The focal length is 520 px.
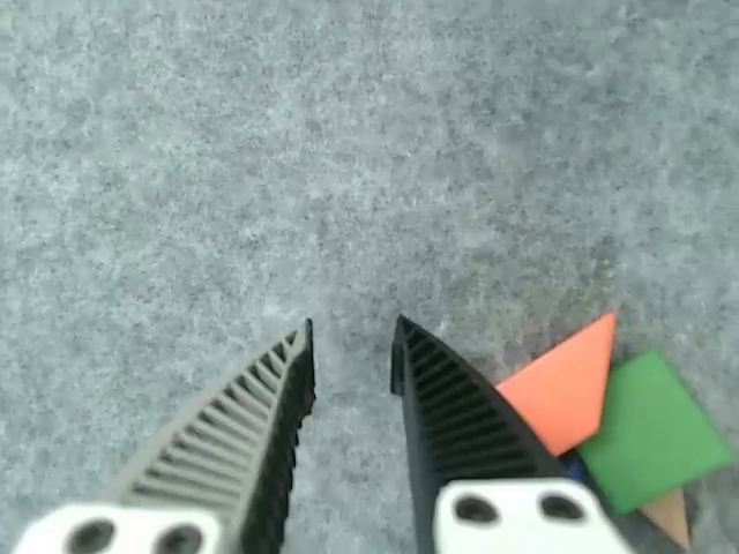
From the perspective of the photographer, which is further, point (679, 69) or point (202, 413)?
point (679, 69)

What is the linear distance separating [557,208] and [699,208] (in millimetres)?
47

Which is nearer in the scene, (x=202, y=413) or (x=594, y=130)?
(x=202, y=413)

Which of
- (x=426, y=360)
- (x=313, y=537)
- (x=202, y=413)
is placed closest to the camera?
(x=202, y=413)

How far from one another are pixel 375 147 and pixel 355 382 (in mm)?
77

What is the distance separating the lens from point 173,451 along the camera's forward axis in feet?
0.277

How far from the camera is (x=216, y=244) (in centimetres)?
16.8

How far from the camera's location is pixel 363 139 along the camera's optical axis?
0.173m

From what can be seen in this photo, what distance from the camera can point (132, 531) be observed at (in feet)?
0.220

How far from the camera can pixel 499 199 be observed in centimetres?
17.1

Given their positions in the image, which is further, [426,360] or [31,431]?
[31,431]

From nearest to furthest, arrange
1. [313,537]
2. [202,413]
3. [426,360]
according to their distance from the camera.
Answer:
[202,413] → [426,360] → [313,537]

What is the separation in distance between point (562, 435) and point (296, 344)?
82 mm

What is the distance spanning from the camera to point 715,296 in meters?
0.168

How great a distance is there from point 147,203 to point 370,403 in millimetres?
96

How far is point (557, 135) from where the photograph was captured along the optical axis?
0.173 m

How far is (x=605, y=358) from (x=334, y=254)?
0.282 feet

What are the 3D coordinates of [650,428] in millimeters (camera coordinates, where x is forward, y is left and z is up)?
(146, -79, -42)

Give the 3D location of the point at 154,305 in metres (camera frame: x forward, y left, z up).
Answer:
(0.165, 0.067, -0.008)

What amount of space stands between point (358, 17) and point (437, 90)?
0.121 feet

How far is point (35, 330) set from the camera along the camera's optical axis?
0.165m

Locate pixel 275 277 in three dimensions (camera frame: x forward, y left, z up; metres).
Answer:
(0.166, 0.029, 0.001)

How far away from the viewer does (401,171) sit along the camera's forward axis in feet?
0.563
